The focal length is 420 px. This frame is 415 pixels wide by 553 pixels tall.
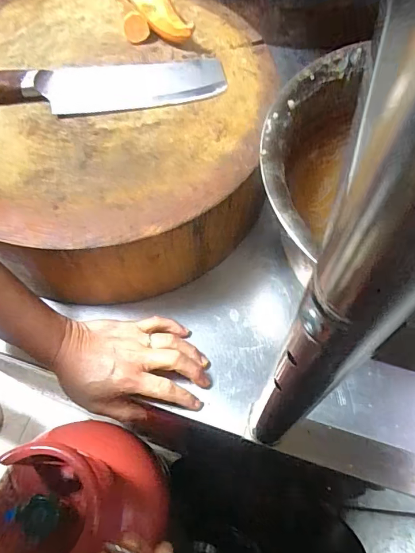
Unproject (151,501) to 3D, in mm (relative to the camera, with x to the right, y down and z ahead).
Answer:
(-101, 405, 735)

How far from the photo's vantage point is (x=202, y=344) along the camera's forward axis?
460mm

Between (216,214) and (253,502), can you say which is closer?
(216,214)

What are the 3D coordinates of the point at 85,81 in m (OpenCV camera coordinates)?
(-0.144, -0.229, 0.517)

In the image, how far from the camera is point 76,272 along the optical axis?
1.370 ft

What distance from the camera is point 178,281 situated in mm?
472

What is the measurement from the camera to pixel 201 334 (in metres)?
0.466

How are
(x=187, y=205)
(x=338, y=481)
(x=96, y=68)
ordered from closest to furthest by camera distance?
(x=187, y=205) < (x=96, y=68) < (x=338, y=481)

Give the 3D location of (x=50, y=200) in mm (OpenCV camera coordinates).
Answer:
(-149, -71, 408)

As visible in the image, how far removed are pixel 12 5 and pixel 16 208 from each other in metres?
0.340

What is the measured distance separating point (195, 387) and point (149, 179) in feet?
0.717

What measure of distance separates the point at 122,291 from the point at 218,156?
171 mm

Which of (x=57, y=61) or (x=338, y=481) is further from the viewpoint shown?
(x=338, y=481)

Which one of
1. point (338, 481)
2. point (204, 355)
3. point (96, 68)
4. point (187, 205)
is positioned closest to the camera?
point (187, 205)

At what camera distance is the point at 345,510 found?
100.5cm

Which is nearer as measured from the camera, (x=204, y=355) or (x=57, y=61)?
(x=204, y=355)

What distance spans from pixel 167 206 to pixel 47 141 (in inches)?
6.11

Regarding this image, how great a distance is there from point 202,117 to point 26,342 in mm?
293

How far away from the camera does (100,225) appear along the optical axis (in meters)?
0.391

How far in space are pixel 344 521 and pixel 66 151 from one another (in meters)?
1.031

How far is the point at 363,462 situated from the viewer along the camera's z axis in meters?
0.404

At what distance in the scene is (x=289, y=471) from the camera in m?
1.117

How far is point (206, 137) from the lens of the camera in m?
0.448
